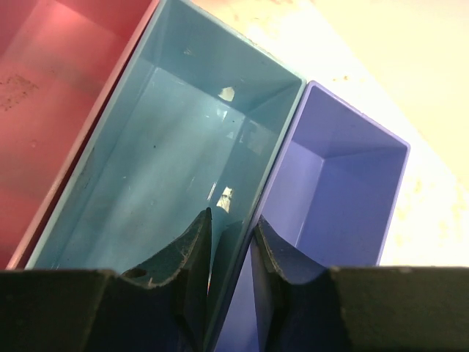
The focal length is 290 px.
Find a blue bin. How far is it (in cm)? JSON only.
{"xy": [189, 132], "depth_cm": 18.8}
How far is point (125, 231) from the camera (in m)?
0.168
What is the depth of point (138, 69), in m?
0.139
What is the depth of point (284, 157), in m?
0.220
